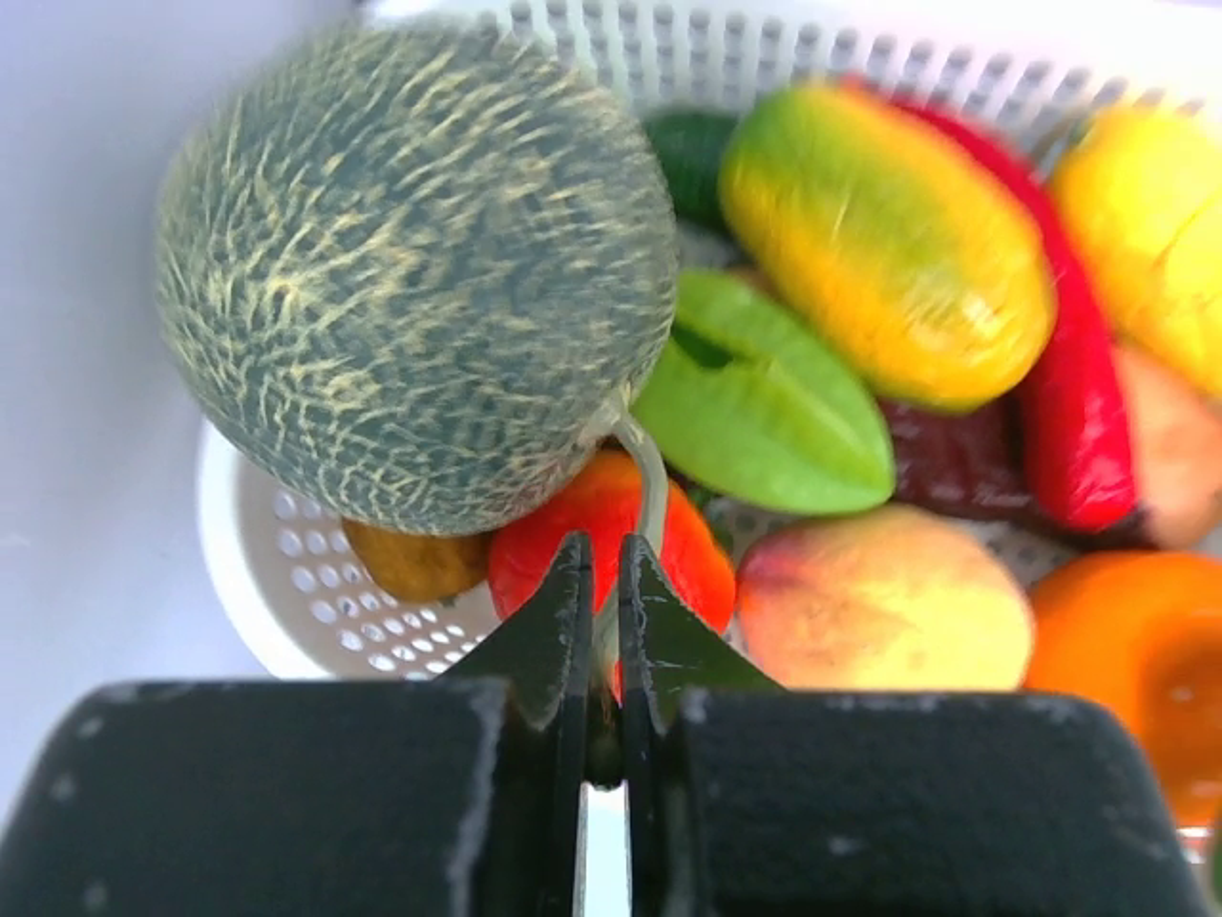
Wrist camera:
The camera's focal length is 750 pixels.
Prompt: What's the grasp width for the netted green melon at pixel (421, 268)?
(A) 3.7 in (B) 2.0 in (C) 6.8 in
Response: A

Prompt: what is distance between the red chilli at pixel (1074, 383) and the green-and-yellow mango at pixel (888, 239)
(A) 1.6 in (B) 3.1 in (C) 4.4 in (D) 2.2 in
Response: B

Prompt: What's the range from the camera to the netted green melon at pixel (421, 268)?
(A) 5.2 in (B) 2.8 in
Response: A

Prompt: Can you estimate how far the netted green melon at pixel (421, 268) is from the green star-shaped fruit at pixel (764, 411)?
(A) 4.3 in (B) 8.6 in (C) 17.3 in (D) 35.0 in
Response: A

